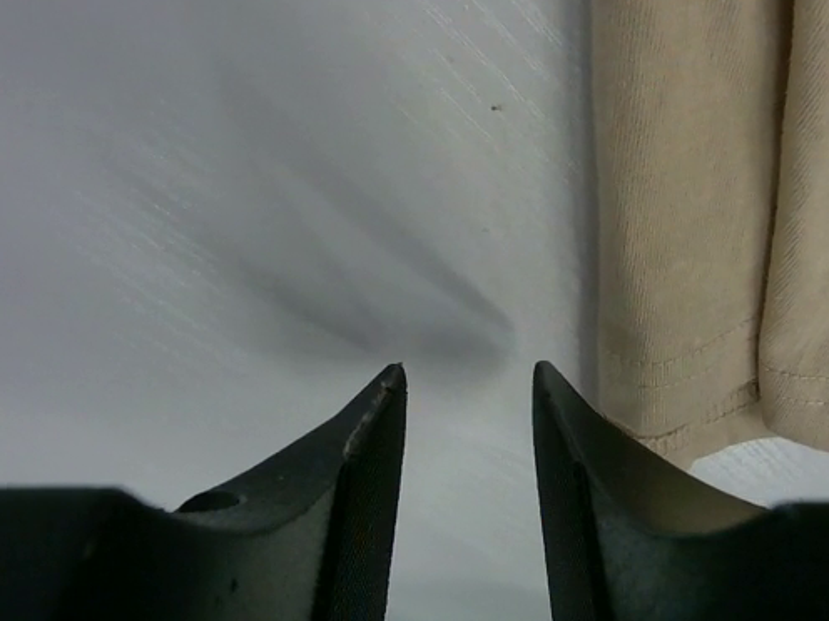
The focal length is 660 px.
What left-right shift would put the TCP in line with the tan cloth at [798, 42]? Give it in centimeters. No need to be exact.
6 centimeters to the right
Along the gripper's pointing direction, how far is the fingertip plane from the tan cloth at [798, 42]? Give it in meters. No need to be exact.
Approx. 0.03 meters
